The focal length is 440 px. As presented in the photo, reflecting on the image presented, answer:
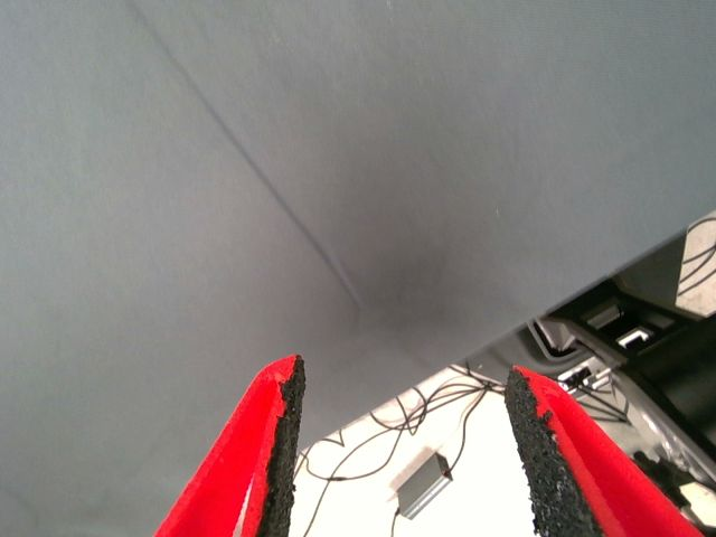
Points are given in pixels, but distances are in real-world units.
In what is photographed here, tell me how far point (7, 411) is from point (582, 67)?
362 millimetres

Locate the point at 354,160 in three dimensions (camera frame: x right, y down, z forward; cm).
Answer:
(-0.6, -5.5, 21.2)

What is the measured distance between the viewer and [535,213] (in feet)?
0.753

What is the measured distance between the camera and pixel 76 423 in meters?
0.256

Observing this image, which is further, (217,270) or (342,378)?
(342,378)

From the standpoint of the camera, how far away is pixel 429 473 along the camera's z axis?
1.333m

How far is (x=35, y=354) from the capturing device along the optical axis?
23.8cm

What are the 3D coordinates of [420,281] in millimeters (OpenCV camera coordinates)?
(30, 5, 238)

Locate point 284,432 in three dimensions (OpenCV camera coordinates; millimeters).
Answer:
(-14, 27, 73)

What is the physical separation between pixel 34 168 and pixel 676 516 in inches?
10.22

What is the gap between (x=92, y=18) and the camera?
182mm

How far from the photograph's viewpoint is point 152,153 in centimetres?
20.4

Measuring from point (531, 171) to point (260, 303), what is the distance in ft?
0.520

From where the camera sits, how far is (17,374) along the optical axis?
0.242 meters

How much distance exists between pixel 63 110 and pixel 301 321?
5.92 inches

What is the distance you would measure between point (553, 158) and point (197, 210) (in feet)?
0.593

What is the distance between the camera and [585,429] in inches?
2.88

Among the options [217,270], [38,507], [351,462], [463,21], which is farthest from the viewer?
[351,462]

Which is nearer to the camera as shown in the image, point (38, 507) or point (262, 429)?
point (262, 429)

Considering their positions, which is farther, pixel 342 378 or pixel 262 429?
pixel 342 378

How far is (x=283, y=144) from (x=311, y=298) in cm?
8.1

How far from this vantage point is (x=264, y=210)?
218 mm

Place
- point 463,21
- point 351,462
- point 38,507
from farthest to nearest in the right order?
point 351,462
point 38,507
point 463,21
